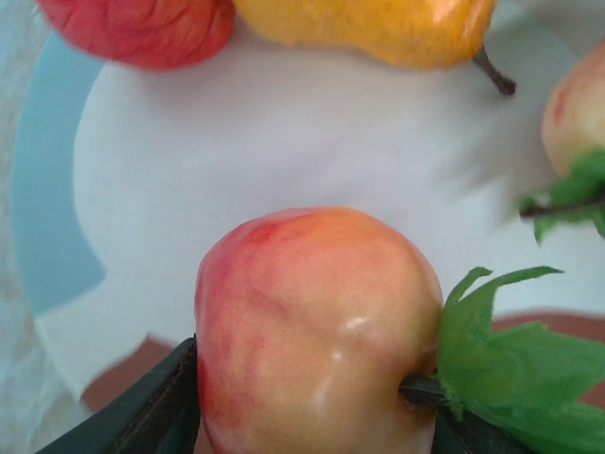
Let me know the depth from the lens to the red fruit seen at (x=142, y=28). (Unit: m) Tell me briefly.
About 0.106 m from the camera.
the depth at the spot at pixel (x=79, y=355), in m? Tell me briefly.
0.135 m.
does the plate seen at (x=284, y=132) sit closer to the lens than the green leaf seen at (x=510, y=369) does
no
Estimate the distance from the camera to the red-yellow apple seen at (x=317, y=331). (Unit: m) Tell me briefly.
About 0.070 m.
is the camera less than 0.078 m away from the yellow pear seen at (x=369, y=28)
no
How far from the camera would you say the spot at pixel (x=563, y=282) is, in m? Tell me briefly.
0.107 m from the camera.
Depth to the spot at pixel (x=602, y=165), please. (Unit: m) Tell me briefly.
0.078 m.
